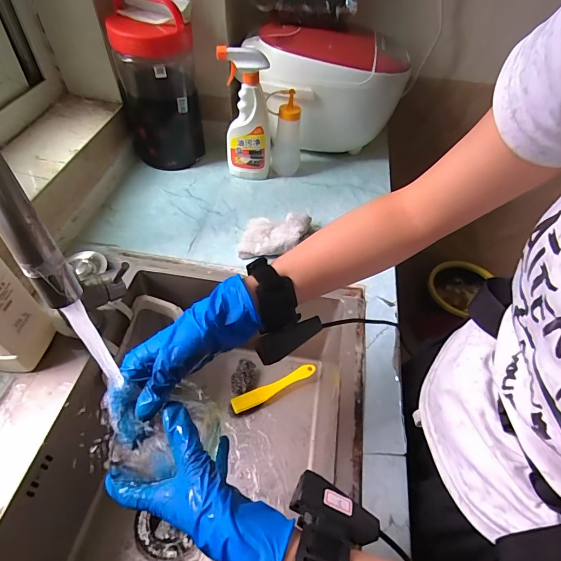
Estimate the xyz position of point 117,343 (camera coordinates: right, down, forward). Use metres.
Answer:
(-0.251, 0.097, 0.577)

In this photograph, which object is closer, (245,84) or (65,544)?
(65,544)

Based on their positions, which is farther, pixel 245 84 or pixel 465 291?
pixel 465 291

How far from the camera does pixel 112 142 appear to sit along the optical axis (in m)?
0.79

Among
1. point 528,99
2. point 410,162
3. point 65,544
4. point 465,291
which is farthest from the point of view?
point 465,291

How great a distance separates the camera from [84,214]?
0.71 metres

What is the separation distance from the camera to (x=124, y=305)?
23.54 inches

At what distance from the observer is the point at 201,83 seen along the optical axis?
0.87 m

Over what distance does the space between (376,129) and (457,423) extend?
28.47 inches

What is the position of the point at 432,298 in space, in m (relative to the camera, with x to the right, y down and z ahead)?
(0.551, 0.066, 1.351)

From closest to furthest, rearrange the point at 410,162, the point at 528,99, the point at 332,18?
the point at 528,99 → the point at 332,18 → the point at 410,162

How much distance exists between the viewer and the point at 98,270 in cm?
62.2

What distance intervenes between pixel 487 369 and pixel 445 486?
12.8cm

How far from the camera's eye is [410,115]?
106.9 cm

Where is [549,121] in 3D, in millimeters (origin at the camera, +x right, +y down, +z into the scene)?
(170, -101, 236)

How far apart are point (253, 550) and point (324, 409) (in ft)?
1.53

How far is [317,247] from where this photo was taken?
1.218 ft

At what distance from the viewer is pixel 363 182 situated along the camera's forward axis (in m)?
0.84

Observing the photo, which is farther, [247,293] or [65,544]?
[65,544]

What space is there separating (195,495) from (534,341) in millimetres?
266

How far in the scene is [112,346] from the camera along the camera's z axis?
1.880 feet

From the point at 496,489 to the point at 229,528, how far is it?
0.749 ft

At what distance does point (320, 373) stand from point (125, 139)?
644mm
